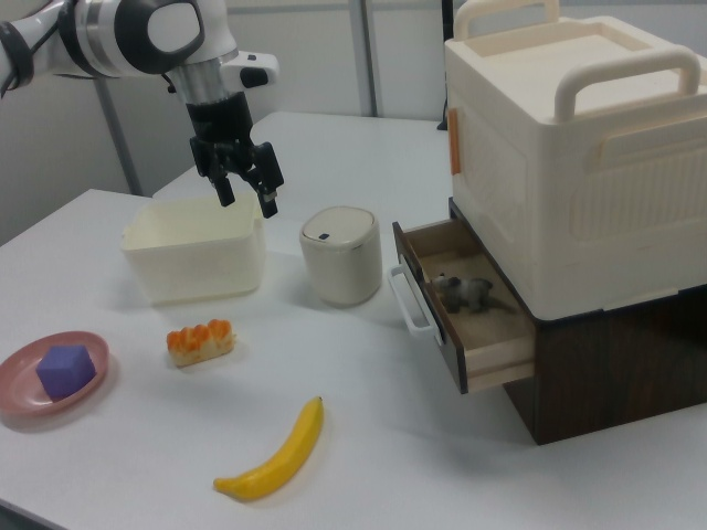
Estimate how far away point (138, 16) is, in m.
0.685
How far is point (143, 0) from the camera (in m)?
0.689
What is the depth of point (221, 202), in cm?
95.2
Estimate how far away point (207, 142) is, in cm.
84.9
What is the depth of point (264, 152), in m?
0.843
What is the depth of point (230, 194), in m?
0.959
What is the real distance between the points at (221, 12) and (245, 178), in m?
0.202
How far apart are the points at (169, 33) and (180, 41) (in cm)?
1.6
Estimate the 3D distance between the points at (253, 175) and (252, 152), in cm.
4.2
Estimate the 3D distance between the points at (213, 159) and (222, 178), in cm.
5.6
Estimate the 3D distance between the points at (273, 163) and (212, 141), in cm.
8.0
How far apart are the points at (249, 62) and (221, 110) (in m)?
0.068
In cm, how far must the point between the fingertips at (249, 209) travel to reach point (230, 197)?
4.5
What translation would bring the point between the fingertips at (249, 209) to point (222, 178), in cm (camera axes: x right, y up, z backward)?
-3.9, 4.4, -0.9
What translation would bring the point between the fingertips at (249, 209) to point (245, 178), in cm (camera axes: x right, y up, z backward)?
0.6, 3.5, 6.5
